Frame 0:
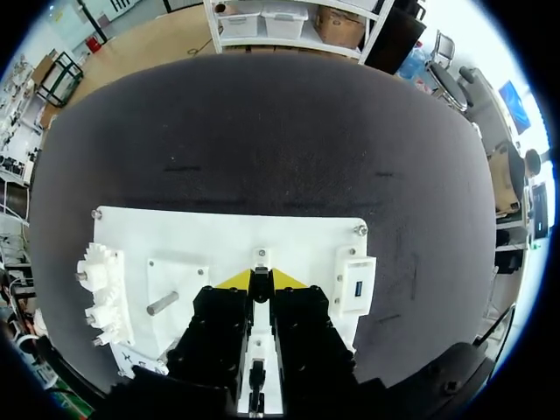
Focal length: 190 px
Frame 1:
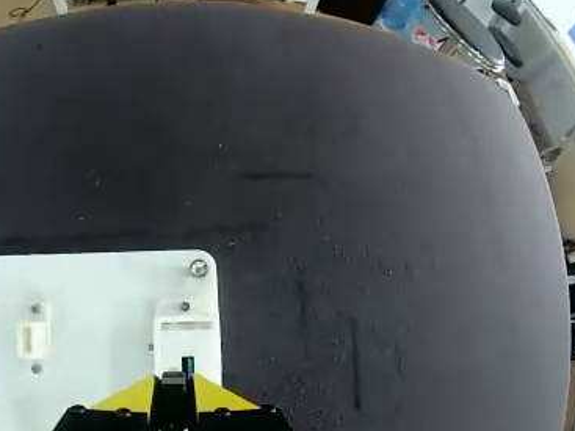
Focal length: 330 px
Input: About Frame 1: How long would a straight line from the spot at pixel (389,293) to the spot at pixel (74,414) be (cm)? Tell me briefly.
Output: Straight line: 18.6 cm.
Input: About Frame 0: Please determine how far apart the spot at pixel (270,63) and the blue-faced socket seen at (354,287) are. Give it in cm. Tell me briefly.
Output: Straight line: 25.7 cm.
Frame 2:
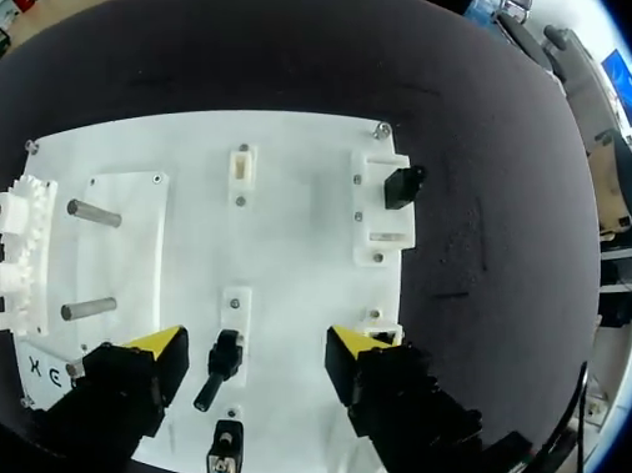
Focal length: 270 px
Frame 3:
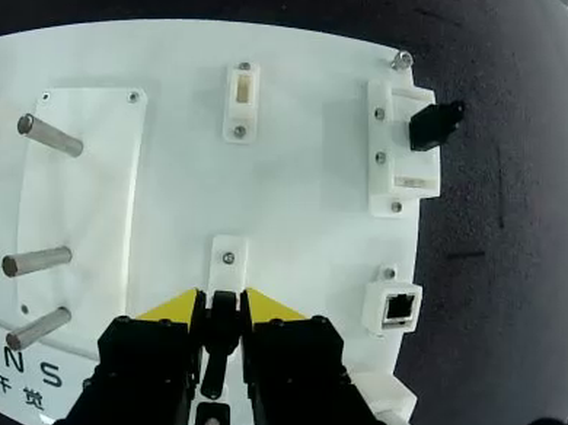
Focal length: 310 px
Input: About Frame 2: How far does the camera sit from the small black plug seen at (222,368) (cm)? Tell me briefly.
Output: Estimated at 9.4 cm.
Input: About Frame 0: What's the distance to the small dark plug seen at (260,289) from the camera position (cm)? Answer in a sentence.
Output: I'd say 9.4 cm.
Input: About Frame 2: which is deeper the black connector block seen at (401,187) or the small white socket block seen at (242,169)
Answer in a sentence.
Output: I think the small white socket block.
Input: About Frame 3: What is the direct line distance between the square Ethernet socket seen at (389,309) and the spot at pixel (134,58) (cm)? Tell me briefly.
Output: Looks like 16.8 cm.
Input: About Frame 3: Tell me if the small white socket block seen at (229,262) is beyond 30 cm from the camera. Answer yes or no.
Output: no
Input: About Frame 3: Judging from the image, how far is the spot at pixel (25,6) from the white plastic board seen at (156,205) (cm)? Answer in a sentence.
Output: I get 17.7 cm.
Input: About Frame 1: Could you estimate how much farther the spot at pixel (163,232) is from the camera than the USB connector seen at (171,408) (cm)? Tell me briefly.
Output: 8.6 cm farther.
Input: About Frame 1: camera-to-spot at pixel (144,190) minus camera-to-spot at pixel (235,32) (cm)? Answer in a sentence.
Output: I'd say -6.7 cm.
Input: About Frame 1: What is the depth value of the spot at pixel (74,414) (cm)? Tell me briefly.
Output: Somewhere near 5.8 cm.
